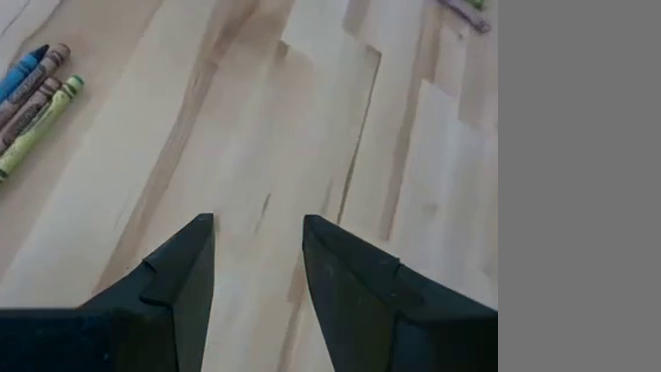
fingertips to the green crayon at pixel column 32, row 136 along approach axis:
10.4 centimeters.
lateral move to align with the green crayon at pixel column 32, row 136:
Left by 11.7 centimeters.
